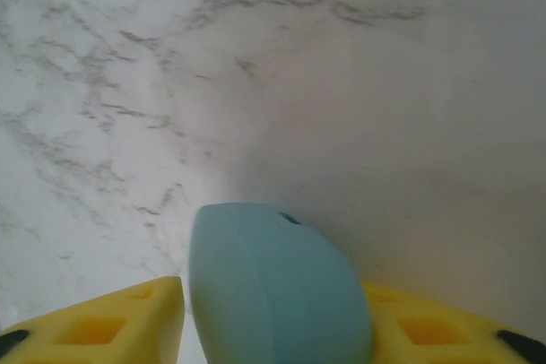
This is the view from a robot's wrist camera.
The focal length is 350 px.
fingertip-to-case located at (274, 282) distance ... 28 mm.
